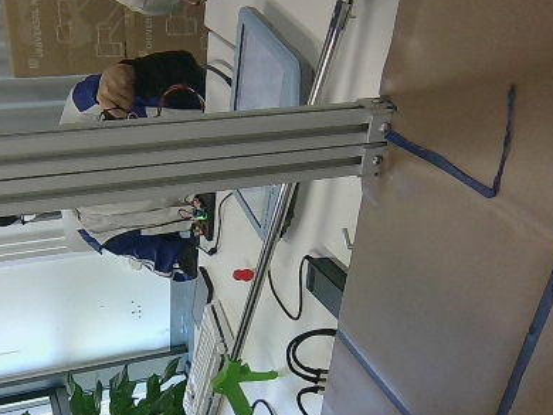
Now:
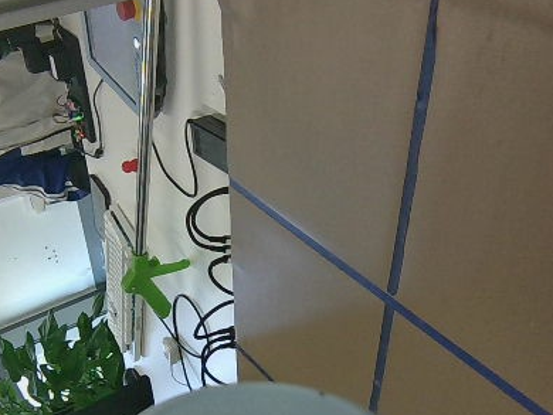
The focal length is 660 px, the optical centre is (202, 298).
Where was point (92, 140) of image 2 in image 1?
[209, 239]
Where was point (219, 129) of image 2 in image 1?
[336, 277]
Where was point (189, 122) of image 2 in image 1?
[307, 258]
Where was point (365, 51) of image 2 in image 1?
[488, 277]
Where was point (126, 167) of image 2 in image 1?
[237, 275]
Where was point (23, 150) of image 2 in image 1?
[143, 232]
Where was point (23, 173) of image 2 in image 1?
[139, 249]
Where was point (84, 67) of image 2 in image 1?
hidden
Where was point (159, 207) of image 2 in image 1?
[261, 319]
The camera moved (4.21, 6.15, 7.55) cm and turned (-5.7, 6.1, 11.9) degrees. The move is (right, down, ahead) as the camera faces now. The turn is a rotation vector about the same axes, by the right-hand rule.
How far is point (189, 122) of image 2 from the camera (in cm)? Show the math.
Match in image 1: (307, 258)
Lens distortion: small
Without the rotation = (307, 258) rotated by (5.7, -6.1, -11.9) degrees = (220, 179)
Parallax in y = 179 - 122 = 57 px
Pixels from centre = 179 - 298 = -119 px
Depth = (focal length · move down - pixels from centre · move ahead) / parallax = (660 · 6.15 - (-119) · 7.55) / 57 = (4059 - (-898.45)) / 57 = 4957.45 / 57 = 87.0 cm
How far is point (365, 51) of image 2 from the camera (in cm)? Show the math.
Match in image 1: (488, 277)
Lens distortion: small
Without the rotation = (488, 277) rotated by (5.7, -6.1, -11.9) degrees = (395, 163)
Parallax in y = 163 - 51 = 112 px
Pixels from centre = 163 - 298 = -135 px
Depth = (focal length · move down - pixels from centre · move ahead) / parallax = (660 · 6.15 - (-135) · 7.55) / 112 = (4059 - (-1019.25)) / 112 = 5078.25 / 112 = 45.3 cm
